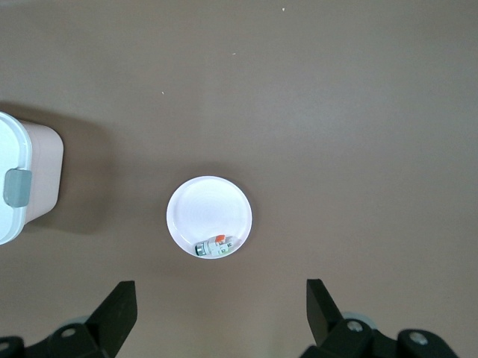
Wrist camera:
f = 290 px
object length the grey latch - 0.065 metres
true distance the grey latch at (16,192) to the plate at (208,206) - 0.343 metres
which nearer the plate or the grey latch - the grey latch
